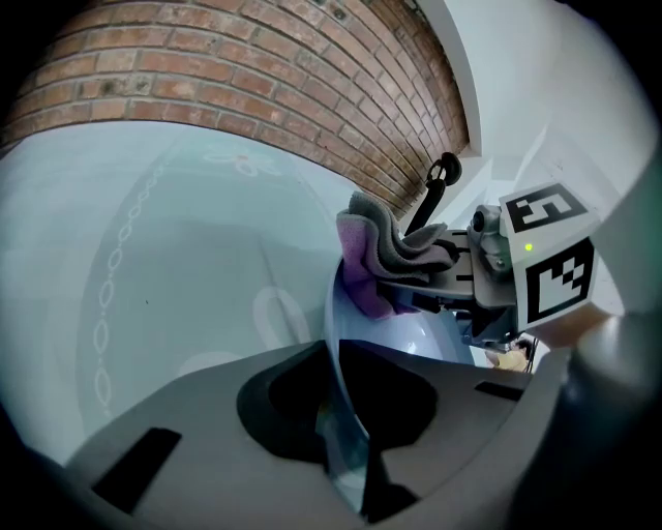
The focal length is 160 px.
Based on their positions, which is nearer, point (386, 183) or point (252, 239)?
point (252, 239)

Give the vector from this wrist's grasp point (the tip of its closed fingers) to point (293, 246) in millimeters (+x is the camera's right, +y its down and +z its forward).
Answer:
(-50, -72, 58)

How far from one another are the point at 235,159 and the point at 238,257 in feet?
0.741

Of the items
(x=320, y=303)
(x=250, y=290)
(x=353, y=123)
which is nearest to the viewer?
(x=250, y=290)

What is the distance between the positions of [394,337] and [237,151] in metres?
0.412

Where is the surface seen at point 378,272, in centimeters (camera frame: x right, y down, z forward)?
(3.9, 0.8, 12.6)

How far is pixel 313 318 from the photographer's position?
4.95 inches

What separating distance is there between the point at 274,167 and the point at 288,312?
1.003ft

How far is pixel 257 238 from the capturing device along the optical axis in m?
0.146

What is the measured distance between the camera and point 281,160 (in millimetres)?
334

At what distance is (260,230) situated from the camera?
0.509 feet

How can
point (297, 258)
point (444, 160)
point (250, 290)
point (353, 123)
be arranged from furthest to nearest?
point (444, 160) > point (353, 123) > point (297, 258) > point (250, 290)

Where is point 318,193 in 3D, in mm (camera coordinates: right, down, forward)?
(-28, -149, 311)

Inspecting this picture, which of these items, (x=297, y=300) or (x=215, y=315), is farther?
(x=297, y=300)

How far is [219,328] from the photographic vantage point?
82mm

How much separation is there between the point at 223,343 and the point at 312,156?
57.8 cm

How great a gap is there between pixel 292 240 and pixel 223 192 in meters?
0.107

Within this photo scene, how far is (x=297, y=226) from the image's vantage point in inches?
7.75

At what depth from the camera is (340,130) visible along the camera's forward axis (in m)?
0.435

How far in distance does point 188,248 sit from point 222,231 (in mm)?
37

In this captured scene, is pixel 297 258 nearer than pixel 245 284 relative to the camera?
No

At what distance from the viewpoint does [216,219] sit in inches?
5.12

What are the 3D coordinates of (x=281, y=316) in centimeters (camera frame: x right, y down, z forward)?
(-3.8, 4.0, 11.2)

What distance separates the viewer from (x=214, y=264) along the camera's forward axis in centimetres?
10.5

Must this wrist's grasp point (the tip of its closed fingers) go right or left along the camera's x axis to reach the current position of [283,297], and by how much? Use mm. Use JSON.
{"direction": "left", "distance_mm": 47}

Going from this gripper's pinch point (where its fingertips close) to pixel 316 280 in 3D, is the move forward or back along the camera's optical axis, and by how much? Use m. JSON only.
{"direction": "forward", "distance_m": 0.045}

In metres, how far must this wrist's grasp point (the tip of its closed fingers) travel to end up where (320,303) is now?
0.038
